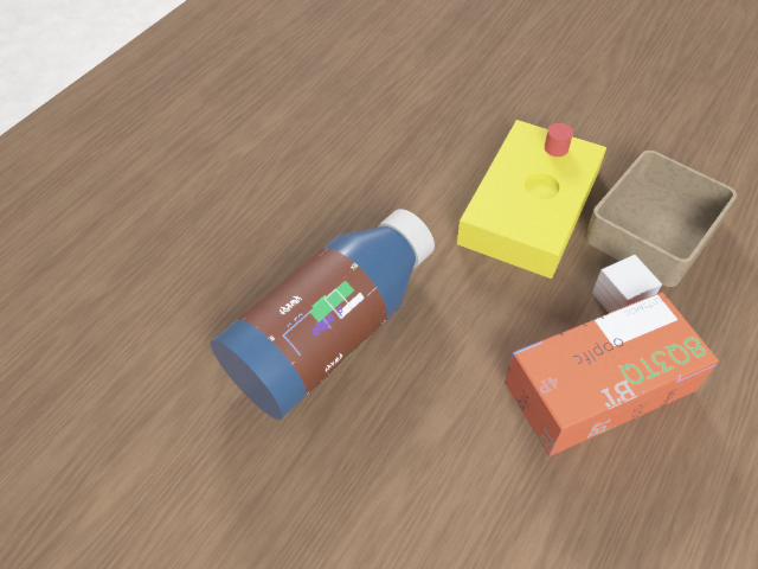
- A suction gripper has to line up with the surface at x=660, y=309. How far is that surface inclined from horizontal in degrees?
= 0
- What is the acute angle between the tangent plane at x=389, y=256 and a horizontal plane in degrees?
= 39
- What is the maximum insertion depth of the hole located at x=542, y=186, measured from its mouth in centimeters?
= 0.4
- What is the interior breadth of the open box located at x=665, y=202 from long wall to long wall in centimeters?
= 5.3
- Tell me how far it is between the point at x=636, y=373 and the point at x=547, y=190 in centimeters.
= 12.9
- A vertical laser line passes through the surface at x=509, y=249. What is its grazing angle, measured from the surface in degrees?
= 0
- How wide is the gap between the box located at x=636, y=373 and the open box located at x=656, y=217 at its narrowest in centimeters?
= 3.0
